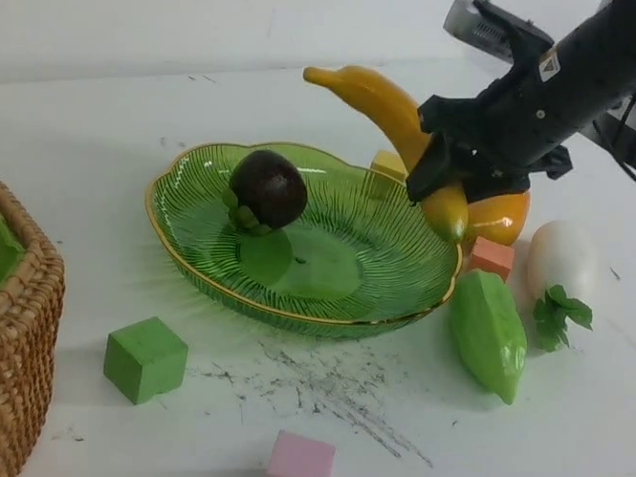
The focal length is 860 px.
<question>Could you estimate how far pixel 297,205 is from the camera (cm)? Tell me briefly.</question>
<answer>Roughly 70.0 cm.</answer>
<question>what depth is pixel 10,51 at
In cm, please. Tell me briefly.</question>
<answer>About 85.0 cm from the camera.</answer>
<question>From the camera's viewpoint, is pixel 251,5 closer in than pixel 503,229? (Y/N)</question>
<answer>N.</answer>
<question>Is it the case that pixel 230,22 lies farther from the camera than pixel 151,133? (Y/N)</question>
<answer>Y.</answer>
